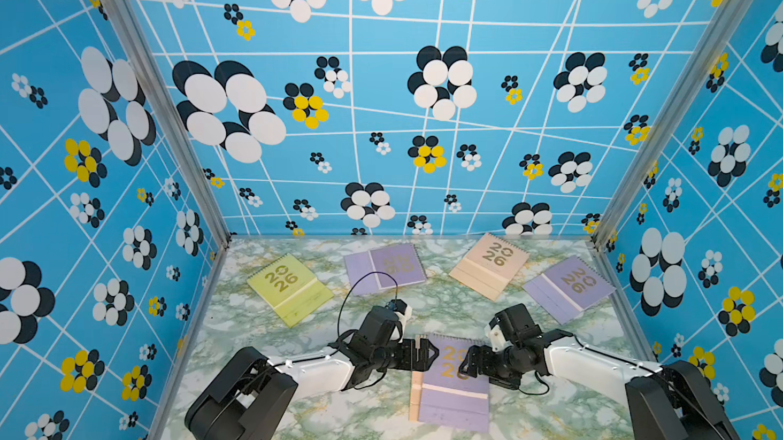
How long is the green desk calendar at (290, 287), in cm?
20.4
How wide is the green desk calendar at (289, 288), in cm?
14.3
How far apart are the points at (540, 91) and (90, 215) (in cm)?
97.7
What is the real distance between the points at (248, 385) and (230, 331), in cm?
54.2
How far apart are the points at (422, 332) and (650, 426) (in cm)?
59.4
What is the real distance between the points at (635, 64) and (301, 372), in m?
0.952
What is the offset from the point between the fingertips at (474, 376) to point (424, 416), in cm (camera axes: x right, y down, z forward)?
-12.0, 7.5, -5.0
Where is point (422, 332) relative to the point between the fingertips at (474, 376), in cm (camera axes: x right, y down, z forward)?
-11.1, -8.9, 9.7
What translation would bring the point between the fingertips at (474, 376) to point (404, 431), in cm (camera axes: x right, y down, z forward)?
-16.5, 10.6, -5.6
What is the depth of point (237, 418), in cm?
47.9
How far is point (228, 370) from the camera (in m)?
0.503
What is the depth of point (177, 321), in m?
1.049
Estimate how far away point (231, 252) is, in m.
1.203
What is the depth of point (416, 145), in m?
1.032
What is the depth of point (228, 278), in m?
1.137
